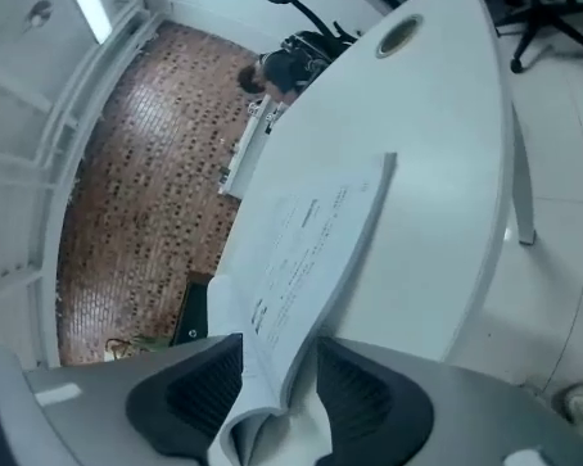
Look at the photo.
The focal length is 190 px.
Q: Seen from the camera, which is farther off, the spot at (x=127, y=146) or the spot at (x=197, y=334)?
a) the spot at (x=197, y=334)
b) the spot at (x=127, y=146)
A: b) the spot at (x=127, y=146)
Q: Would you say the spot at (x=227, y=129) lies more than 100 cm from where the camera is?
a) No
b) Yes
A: b) Yes
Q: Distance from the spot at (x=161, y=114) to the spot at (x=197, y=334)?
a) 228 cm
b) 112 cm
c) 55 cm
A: a) 228 cm
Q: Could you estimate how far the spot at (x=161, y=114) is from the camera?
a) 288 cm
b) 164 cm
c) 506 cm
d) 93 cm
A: b) 164 cm
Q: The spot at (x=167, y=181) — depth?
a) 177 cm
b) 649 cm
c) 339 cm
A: a) 177 cm
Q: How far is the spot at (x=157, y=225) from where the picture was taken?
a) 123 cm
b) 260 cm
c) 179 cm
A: c) 179 cm
